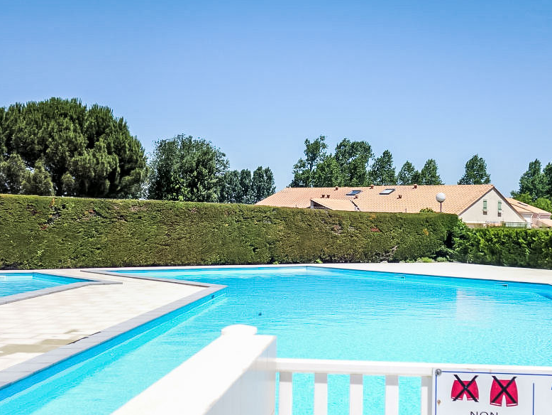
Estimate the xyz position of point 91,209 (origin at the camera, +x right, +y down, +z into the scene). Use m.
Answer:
(-6.34, 0.05, 19.90)

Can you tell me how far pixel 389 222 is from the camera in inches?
990

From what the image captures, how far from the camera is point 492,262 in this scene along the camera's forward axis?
23.6 metres

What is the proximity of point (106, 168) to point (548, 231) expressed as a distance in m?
23.5

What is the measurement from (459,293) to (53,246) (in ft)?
42.8

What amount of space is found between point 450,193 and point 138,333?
129 ft

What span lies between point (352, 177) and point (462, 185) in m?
28.0

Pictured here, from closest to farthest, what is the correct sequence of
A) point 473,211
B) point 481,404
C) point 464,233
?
point 481,404
point 464,233
point 473,211

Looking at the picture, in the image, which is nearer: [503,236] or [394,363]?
[394,363]

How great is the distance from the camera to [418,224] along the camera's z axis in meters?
25.5

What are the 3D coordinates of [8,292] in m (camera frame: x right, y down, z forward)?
(-6.46, 2.05, 14.20)

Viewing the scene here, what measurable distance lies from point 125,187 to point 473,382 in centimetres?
3409

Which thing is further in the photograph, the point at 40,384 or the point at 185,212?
the point at 185,212

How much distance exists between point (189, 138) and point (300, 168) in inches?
1004

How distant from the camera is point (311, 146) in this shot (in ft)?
233

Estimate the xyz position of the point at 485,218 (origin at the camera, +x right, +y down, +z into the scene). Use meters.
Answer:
(16.08, 0.85, 42.60)

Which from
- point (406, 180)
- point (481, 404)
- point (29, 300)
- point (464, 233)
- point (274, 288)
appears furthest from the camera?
point (406, 180)

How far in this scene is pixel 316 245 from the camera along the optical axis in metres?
24.0

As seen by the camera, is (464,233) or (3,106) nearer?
(464,233)

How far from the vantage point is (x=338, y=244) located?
24.4 metres

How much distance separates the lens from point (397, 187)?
159ft

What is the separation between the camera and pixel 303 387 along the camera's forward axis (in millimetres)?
6580

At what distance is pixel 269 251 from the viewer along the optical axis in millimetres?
23161
